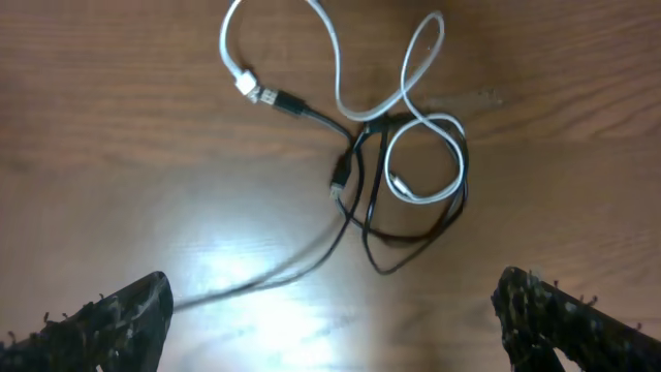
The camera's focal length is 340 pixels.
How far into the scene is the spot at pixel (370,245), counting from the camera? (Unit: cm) 35.5
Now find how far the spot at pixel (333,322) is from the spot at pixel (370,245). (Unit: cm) 9.7
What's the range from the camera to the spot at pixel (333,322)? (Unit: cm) 36.7
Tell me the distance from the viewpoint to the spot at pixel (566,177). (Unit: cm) 36.3
